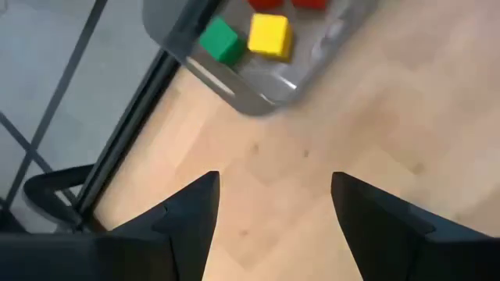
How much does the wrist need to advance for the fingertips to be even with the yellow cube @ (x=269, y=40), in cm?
13.4 cm.

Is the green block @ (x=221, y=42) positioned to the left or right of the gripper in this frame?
Left.

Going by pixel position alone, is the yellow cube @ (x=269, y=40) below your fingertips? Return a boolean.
False.

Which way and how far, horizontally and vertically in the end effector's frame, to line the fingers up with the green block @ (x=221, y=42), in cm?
3.8 cm to the left and 6.3 cm up.

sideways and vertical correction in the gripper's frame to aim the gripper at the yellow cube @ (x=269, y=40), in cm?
0.5 cm to the right and 6.4 cm up.

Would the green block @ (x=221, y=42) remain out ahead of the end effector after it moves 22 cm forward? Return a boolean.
False

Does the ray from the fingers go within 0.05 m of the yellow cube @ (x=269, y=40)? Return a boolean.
False

